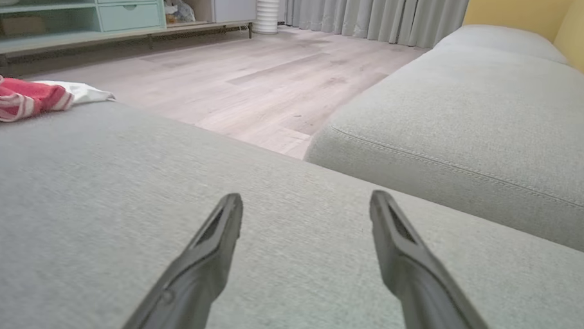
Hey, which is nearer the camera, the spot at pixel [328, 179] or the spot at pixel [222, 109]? The spot at pixel [328, 179] is closest.
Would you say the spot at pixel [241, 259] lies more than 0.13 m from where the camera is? yes
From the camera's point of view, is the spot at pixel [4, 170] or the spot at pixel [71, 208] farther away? Looks like the spot at pixel [4, 170].
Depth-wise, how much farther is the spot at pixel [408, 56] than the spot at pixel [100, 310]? About 2.616 m further away.
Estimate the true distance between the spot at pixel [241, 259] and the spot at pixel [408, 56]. I get 2.959 m.
